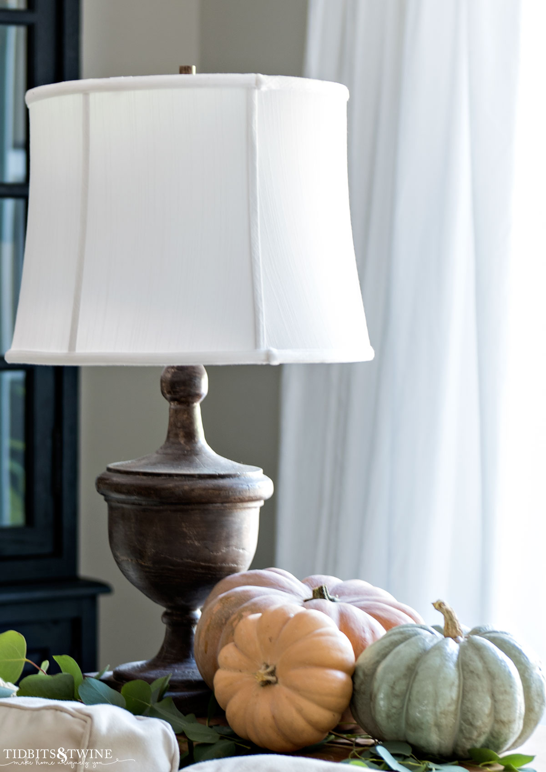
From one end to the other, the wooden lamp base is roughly 0.4 meters.
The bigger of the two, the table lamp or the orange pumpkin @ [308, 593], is the table lamp.
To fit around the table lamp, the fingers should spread 0.3 meters.
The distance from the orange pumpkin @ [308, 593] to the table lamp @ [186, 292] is 0.4 meters.
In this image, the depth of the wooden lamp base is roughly 1.6 meters.
